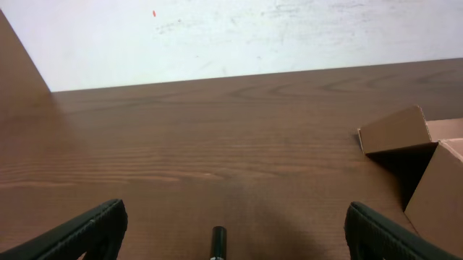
The left/right gap between the gripper fingers and the box at (402, 132) measures 17.6 centimetres to the right.
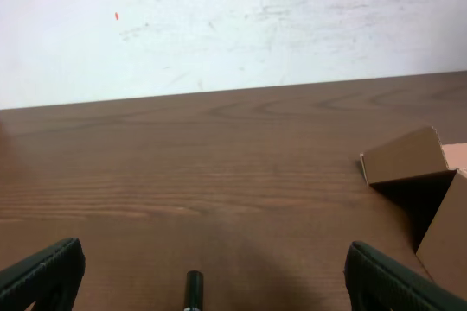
The left/right gap between the gripper fingers and the box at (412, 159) measures 17.6 centimetres to the right.
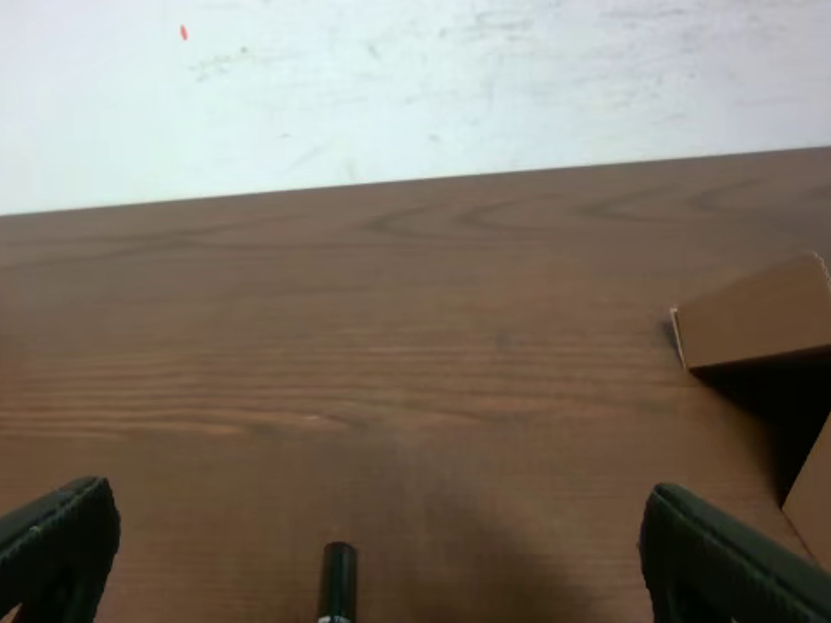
The left/right gap between the gripper fingers and the box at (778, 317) measures 17.6 centimetres to the right.
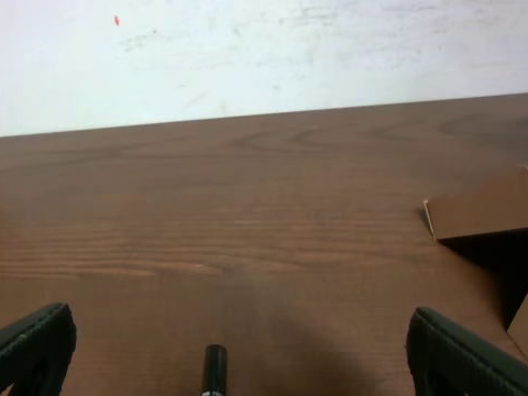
The left/right gap between the gripper fingers and the box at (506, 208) measures 17.6 centimetres to the right.
